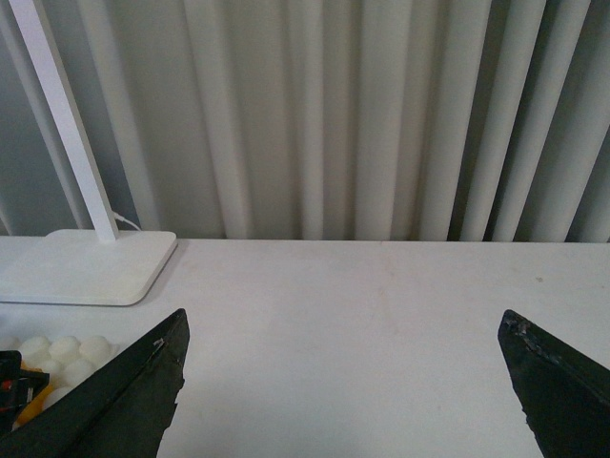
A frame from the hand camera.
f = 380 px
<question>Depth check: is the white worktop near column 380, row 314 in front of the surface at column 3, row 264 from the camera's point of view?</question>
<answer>yes</answer>
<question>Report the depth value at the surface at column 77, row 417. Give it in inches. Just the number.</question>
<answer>2.5</answer>
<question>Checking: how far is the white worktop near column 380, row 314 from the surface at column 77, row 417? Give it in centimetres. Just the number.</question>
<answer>42.1</answer>
